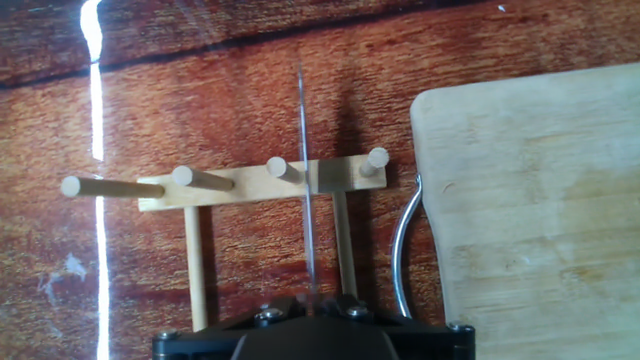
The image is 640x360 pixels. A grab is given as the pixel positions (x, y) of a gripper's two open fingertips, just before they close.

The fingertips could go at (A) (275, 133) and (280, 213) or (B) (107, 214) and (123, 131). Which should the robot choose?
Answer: A

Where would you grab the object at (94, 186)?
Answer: [[219, 230], [223, 131]]

